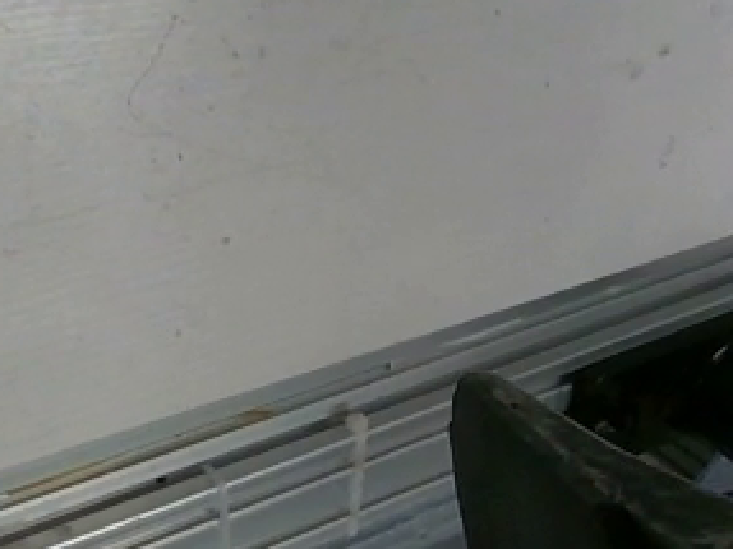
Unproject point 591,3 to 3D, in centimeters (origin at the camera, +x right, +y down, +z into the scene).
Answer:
(8.2, -10.1, 39.1)

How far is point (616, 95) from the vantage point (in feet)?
1.393

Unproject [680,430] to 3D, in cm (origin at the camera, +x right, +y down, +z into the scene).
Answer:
(16.6, 8.4, 56.7)

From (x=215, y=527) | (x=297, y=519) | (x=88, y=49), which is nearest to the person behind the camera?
(x=88, y=49)

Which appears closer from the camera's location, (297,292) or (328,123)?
(328,123)

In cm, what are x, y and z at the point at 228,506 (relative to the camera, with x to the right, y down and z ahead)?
(-5.8, 9.7, 41.4)

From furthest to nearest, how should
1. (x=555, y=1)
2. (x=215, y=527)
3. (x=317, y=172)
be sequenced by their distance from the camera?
(x=215, y=527), (x=555, y=1), (x=317, y=172)

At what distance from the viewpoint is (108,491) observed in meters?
0.375

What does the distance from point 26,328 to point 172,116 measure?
82 mm

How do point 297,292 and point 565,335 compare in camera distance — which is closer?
point 297,292

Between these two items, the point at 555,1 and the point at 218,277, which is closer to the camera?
the point at 218,277

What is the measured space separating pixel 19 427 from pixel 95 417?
0.093ft

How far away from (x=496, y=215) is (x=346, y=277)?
0.073m

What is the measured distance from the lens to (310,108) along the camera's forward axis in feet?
1.101

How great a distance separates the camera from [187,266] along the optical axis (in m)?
0.337

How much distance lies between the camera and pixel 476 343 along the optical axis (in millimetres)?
456

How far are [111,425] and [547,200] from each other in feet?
0.664

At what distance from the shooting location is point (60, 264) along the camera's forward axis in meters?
0.307

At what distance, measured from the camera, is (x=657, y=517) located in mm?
93

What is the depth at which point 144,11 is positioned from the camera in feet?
0.931

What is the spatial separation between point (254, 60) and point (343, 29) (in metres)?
0.033

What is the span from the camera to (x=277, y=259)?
0.359 metres

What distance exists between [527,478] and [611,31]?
0.319 m
